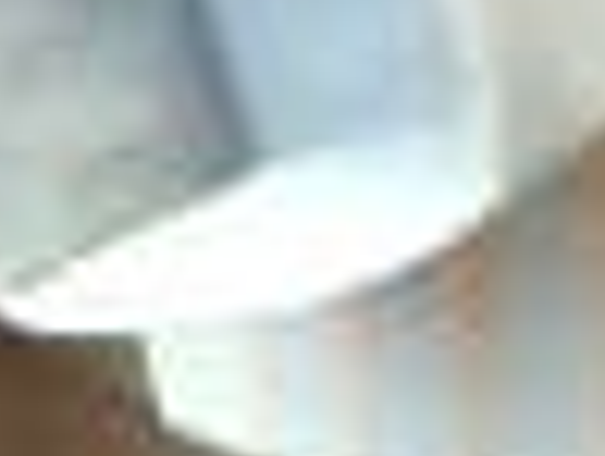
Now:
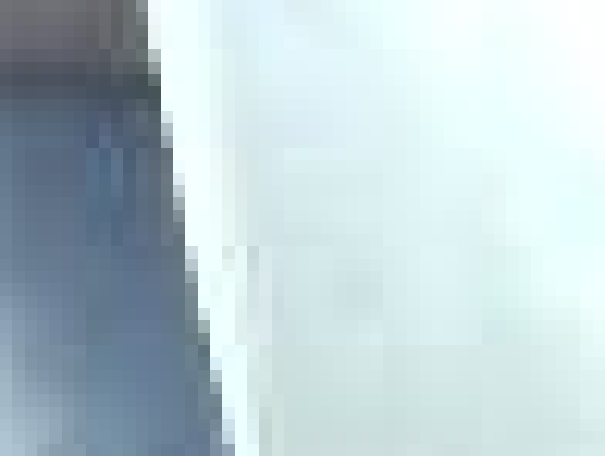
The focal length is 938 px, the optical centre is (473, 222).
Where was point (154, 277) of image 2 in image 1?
out of view
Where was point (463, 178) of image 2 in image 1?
out of view
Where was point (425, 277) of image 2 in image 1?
out of view
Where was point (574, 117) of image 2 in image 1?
out of view
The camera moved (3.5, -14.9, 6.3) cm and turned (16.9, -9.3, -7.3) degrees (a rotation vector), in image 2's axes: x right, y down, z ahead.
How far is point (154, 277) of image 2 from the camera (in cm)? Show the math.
Same point in image 1: out of view, so can't triangulate
Estimated depth ≈ 37.1 cm
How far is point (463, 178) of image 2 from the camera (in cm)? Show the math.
Same point in image 1: out of view, so can't triangulate
Estimated depth ≈ 18.2 cm
